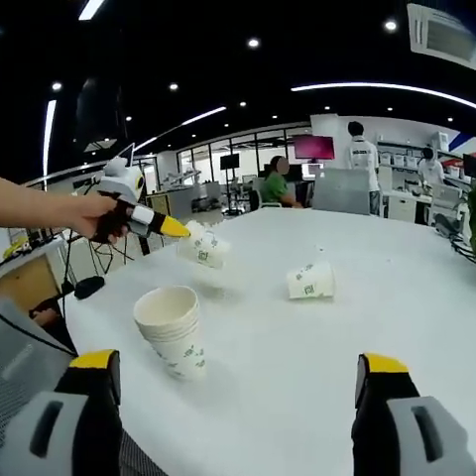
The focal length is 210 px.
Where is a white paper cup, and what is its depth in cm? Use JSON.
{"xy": [313, 280], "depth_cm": 33.6}
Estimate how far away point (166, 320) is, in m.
0.234
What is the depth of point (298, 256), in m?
0.550
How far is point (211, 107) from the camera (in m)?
3.766
